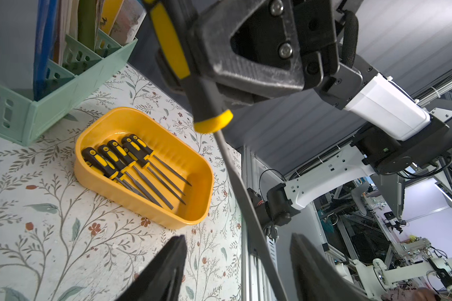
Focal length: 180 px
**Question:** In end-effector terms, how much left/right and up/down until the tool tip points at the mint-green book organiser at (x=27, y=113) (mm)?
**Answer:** left: 265; up: 20

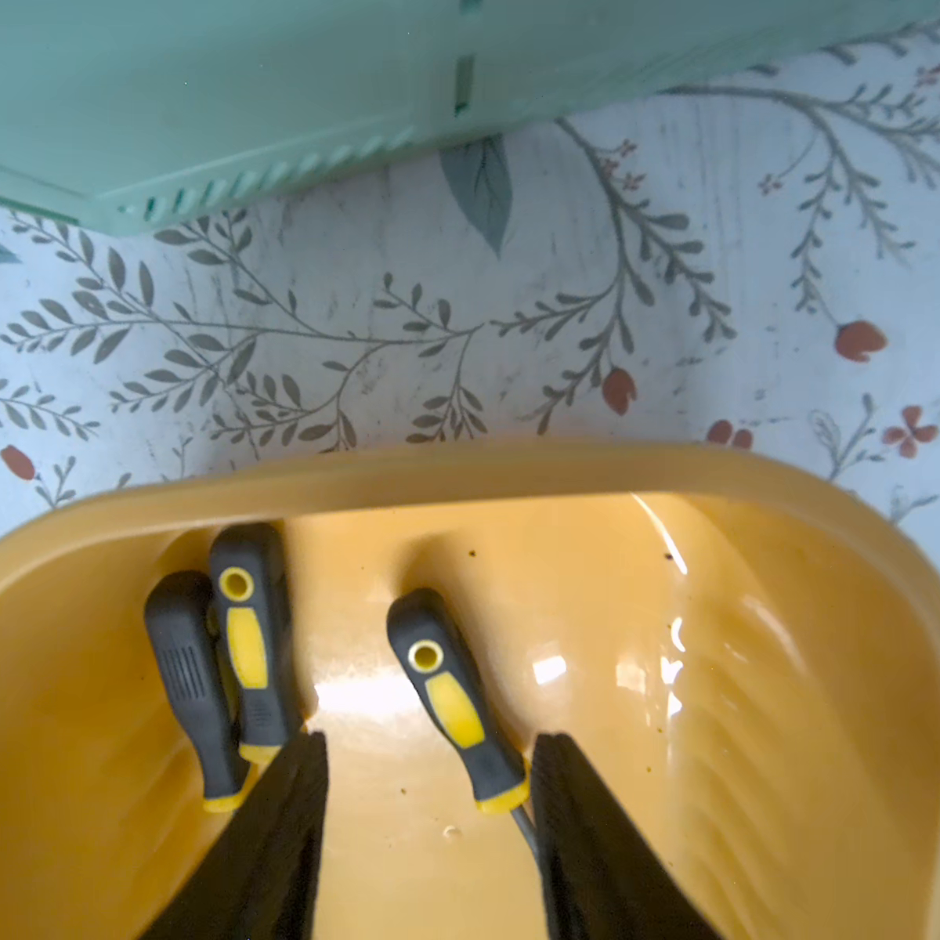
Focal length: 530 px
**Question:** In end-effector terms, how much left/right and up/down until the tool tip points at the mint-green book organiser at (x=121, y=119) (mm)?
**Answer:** left: 45; up: 95

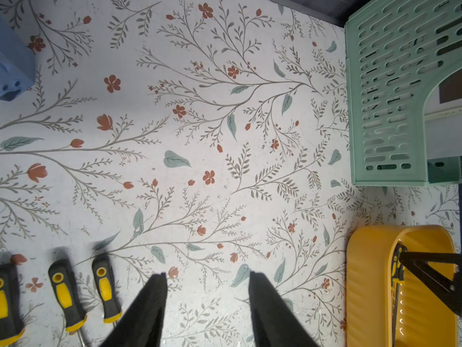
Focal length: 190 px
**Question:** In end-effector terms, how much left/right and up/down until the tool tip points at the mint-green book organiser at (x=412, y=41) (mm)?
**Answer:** right: 262; up: 117

